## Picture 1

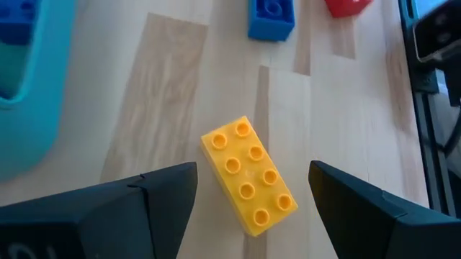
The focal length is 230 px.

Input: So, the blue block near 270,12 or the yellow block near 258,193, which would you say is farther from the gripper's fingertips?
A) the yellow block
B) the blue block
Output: B
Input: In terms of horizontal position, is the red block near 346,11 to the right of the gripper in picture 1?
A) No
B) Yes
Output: B
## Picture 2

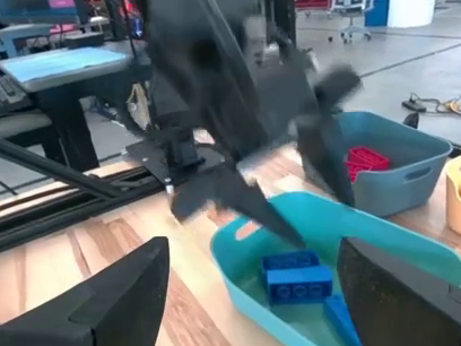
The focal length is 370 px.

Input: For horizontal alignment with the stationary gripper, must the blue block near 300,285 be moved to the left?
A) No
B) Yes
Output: B
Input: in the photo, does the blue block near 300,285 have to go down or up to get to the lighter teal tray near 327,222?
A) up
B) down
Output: A
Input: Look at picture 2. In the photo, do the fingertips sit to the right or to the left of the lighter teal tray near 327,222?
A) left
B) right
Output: A
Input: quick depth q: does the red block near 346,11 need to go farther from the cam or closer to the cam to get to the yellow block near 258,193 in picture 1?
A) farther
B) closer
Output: B
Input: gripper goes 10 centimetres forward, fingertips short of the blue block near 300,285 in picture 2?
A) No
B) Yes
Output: B
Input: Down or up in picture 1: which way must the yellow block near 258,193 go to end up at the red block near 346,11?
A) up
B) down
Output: A
